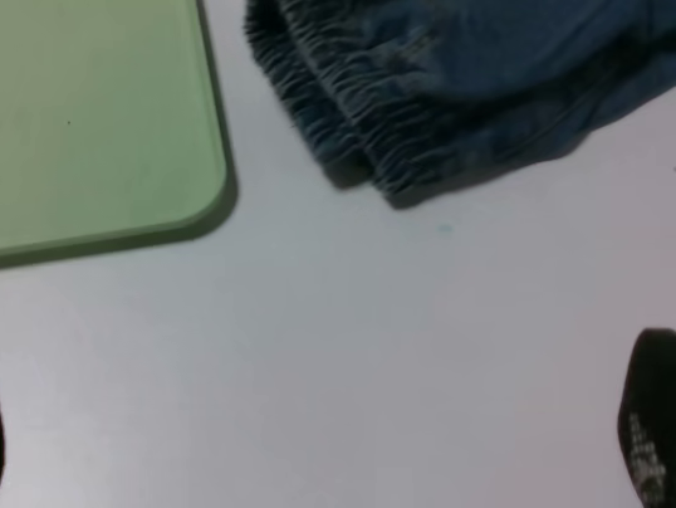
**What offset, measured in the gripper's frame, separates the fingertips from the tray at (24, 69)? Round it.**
left 11 cm, up 0 cm and forward 23 cm

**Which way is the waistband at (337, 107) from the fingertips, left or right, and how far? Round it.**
right 2 cm

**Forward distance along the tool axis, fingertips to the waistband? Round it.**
roughly 19 cm

